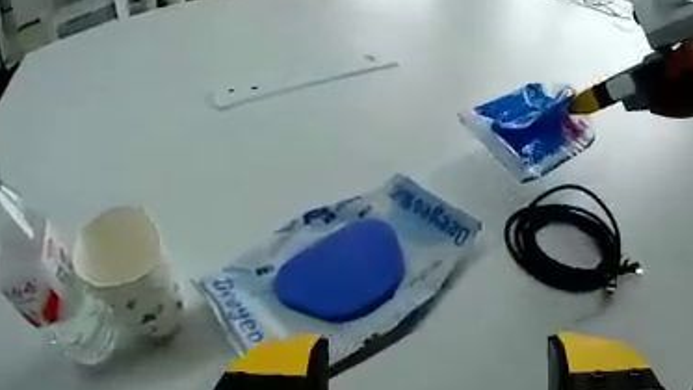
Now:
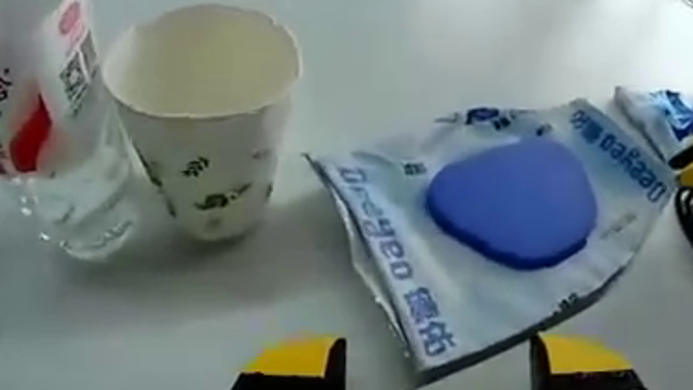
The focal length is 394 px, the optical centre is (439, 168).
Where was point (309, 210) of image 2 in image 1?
[203, 311]
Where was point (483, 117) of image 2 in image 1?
[316, 216]
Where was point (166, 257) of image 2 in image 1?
[135, 353]
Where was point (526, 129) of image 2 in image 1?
[351, 214]
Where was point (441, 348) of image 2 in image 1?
hidden
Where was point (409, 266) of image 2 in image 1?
[260, 333]
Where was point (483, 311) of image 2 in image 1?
hidden
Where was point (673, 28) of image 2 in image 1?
[546, 43]
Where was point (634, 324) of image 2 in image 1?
[447, 344]
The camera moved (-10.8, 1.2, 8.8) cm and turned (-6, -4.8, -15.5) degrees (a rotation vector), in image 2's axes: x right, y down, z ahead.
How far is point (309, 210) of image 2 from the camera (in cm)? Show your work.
Same point in image 1: (203, 311)
Lens distortion: too large to triangulate
Depth by eye ≈ 17.5 cm
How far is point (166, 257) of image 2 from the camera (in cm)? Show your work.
Same point in image 1: (135, 353)
Lens distortion: too large to triangulate
Depth by eye ≈ 13.5 cm
